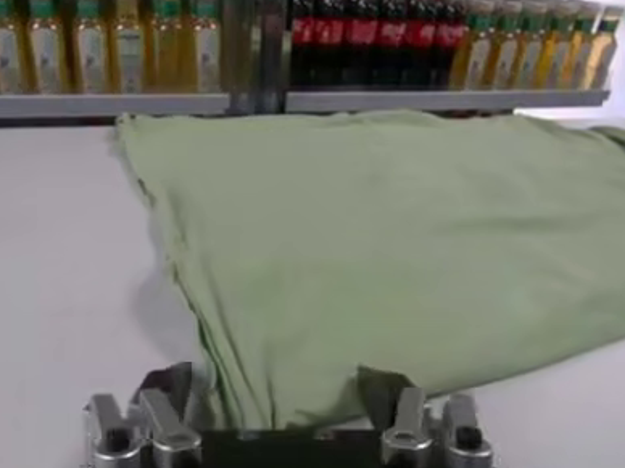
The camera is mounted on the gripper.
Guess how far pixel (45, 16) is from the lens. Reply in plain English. 87.1 cm, roughly.
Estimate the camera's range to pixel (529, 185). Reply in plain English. The depth is 48.5 cm.
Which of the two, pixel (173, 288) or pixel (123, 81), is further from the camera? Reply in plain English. Pixel (123, 81), I'd say.
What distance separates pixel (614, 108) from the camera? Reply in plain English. Depth: 222.8 cm.
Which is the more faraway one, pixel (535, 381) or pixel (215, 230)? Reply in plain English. Pixel (215, 230), I'd say.
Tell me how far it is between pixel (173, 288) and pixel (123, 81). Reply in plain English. Somewhere around 78.6 cm.
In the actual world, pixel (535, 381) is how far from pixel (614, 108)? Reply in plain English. I'd say 229.5 cm.
